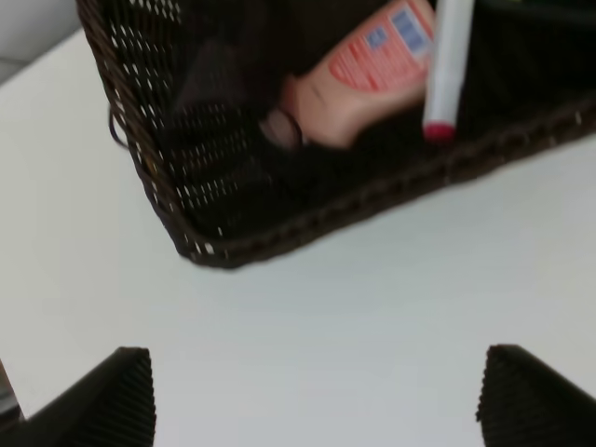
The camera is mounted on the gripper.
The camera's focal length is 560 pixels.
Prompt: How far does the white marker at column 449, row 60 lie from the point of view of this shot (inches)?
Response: 10.3 inches

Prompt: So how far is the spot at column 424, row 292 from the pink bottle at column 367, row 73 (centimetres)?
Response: 13.9 centimetres

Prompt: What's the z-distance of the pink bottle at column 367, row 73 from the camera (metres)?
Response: 0.294 metres

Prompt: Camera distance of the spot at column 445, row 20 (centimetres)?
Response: 26.6 centimetres

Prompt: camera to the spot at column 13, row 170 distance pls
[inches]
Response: 17.1 inches

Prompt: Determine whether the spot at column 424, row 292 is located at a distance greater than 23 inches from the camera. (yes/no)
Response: no

